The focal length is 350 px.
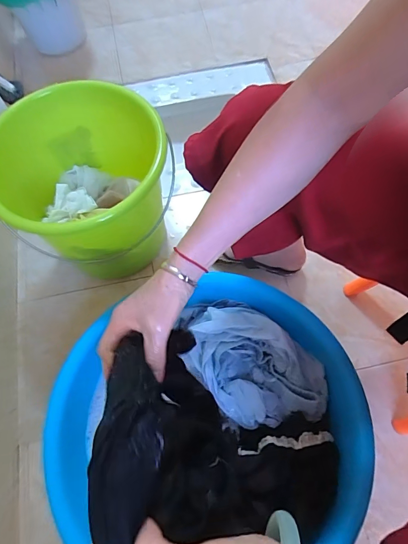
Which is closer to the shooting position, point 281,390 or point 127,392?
point 127,392

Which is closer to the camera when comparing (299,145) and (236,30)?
(299,145)

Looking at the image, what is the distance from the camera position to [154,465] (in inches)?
9.50

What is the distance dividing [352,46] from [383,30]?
0.088 ft

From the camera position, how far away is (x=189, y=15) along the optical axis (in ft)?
3.820

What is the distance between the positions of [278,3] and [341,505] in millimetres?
1427

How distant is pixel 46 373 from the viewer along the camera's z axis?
740 mm

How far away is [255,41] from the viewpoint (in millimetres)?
1125

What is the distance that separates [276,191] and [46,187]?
2.143 feet

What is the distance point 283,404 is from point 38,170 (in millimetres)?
697

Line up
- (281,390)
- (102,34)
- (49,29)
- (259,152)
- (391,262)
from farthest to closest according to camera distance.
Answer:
1. (102,34)
2. (49,29)
3. (281,390)
4. (391,262)
5. (259,152)

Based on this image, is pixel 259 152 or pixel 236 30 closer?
pixel 259 152

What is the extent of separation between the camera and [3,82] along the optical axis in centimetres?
90.3

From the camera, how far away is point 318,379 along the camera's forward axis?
23.86 inches

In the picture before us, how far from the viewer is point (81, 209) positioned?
695mm

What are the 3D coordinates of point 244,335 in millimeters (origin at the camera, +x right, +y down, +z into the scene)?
(68, 106, 581)

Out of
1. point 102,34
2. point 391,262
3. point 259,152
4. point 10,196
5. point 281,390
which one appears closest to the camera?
point 259,152

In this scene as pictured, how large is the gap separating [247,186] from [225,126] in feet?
0.329

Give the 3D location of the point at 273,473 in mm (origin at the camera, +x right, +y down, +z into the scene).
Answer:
(106, 305, 527)

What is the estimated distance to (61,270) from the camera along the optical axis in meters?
0.819

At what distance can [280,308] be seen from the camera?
2.049 feet

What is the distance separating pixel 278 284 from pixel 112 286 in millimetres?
386

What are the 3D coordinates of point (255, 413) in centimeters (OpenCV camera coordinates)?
(8.8, 24.2, 59.5)
